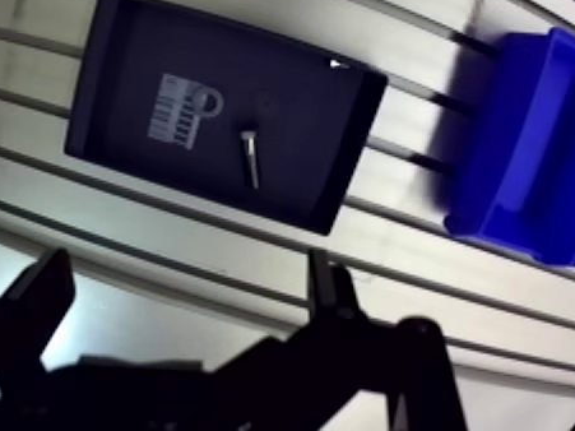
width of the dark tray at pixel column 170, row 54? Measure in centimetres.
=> 12.9
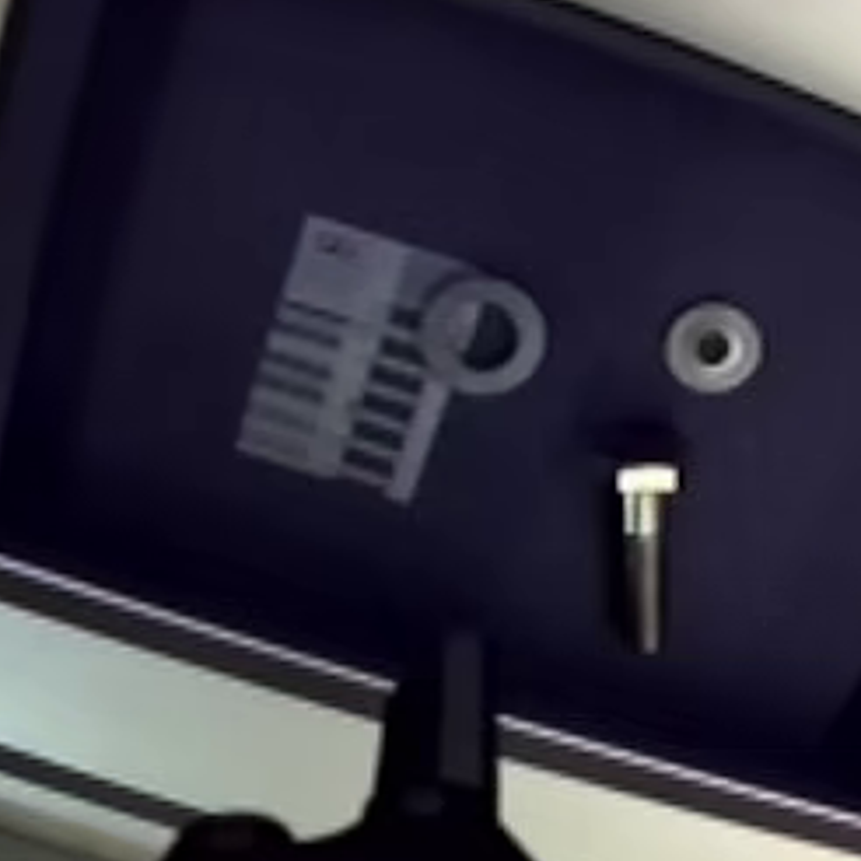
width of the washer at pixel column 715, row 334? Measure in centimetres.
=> 1.8
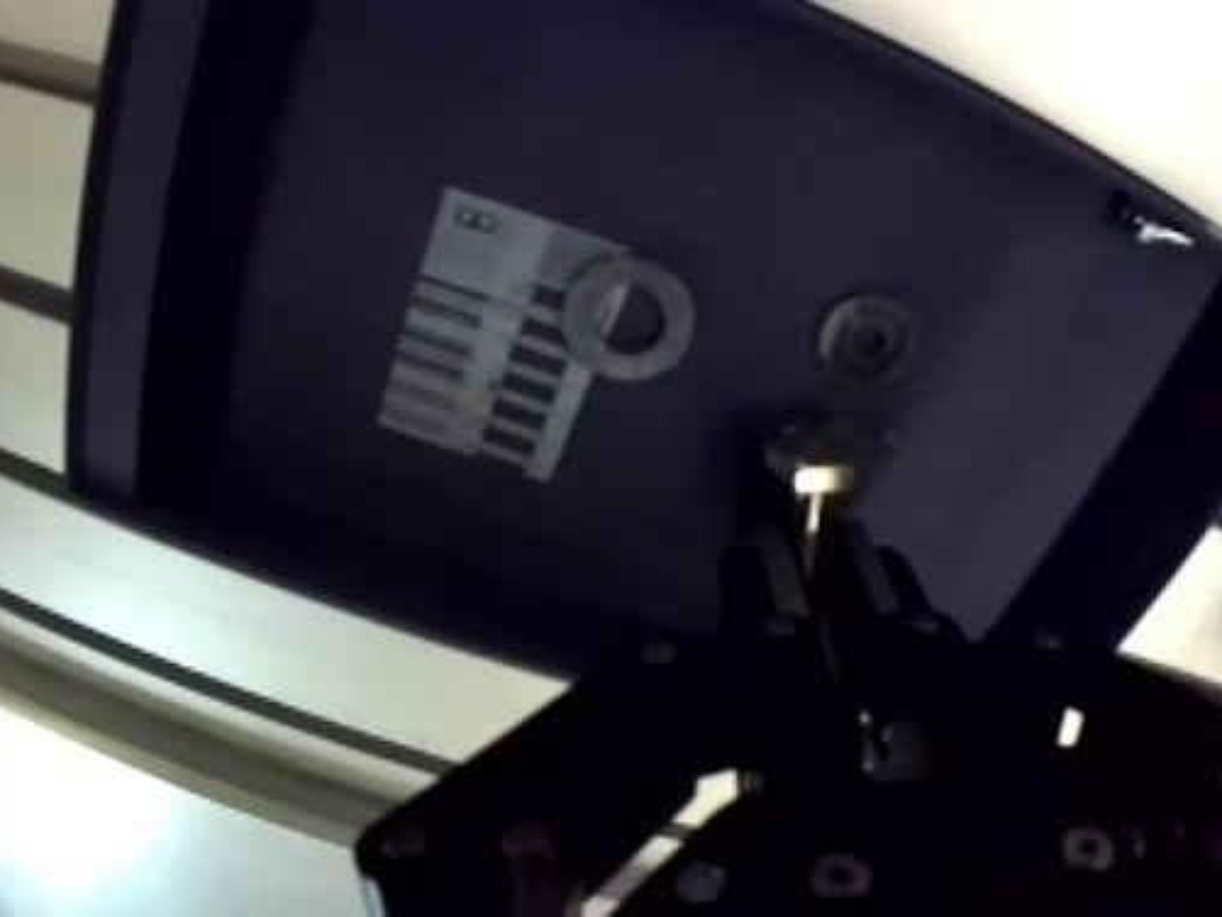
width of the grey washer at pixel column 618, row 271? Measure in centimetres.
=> 2.3
